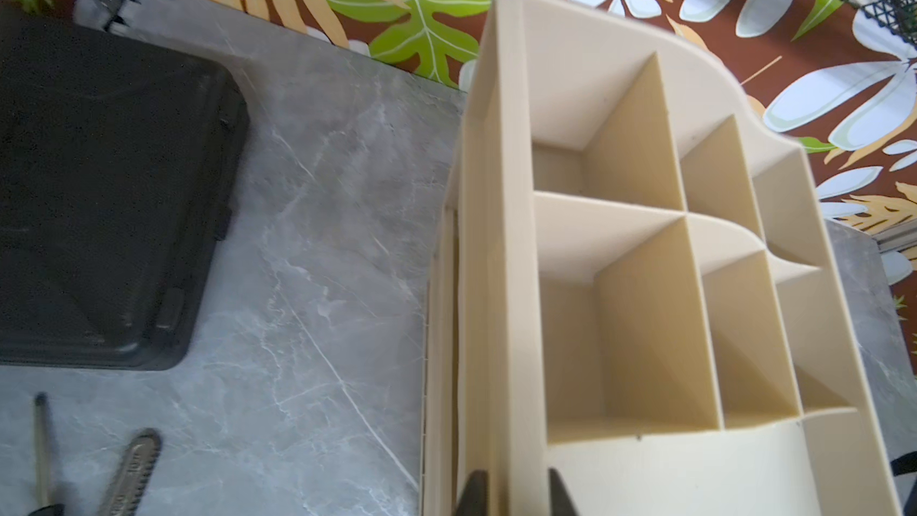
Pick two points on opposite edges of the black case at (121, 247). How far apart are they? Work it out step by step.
Real size ~ 23.4 cm
Edges: (121, 37), (121, 368)
Size in pixels = 368 - 37 = 331 px
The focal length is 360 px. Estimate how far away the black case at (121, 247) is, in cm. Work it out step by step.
Depth = focal length * real size / size in pixels = 360 * 23.4 / 331 = 25.5 cm
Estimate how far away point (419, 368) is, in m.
0.343
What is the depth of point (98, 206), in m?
0.242
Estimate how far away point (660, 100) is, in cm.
14.6
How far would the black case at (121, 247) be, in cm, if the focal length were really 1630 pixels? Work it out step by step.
Depth = focal length * real size / size in pixels = 1630 * 23.4 / 331 = 115.2 cm
